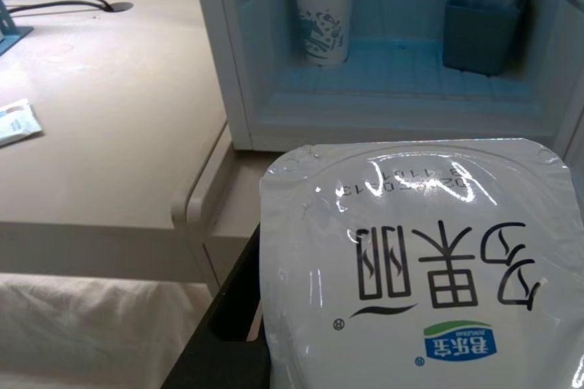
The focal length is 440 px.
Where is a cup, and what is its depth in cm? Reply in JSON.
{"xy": [321, 31], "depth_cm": 52.4}
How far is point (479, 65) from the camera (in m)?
0.525
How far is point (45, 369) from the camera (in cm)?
83.6
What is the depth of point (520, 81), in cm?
51.1
